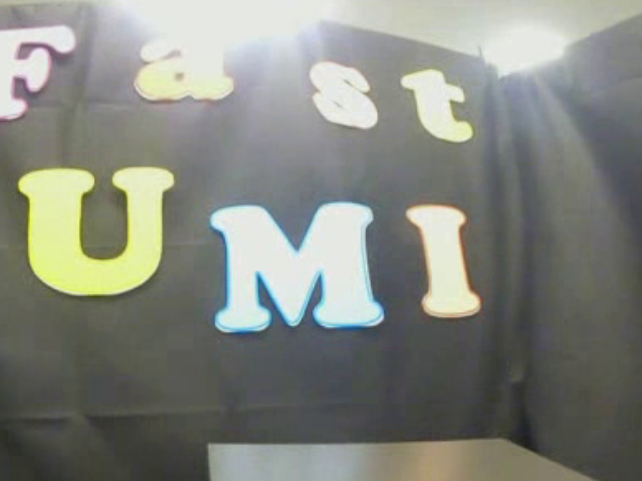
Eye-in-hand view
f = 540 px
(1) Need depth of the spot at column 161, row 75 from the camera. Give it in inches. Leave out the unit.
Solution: 46.9
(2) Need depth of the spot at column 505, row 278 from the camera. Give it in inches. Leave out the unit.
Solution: 50.9
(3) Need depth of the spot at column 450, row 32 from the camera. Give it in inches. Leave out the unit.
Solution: 91.3
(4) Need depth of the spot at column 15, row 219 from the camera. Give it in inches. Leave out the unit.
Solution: 38.2
